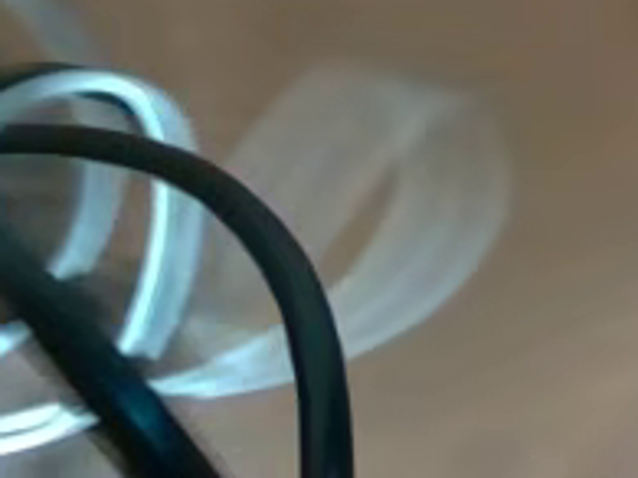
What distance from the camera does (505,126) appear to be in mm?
355

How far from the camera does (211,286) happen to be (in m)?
0.307

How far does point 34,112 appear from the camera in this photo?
0.913 ft

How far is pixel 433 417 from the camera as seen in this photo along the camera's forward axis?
0.346 meters

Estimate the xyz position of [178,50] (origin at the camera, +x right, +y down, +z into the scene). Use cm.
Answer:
(-4.0, -5.4, 30.0)

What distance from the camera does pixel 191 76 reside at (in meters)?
0.302

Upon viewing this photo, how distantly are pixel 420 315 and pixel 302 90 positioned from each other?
0.269 feet

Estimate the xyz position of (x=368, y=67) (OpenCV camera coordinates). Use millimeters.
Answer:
(15, -54, 329)

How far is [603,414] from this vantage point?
0.380 meters

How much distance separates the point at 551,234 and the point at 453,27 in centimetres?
7.9

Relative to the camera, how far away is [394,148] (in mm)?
335

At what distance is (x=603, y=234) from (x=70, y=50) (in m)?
0.198

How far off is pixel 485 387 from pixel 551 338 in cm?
3.1

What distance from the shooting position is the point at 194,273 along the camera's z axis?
304mm

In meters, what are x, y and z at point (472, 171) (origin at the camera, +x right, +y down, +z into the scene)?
(0.051, -0.022, 0.349)

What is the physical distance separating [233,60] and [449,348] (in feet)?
0.384

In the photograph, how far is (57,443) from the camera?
289 millimetres
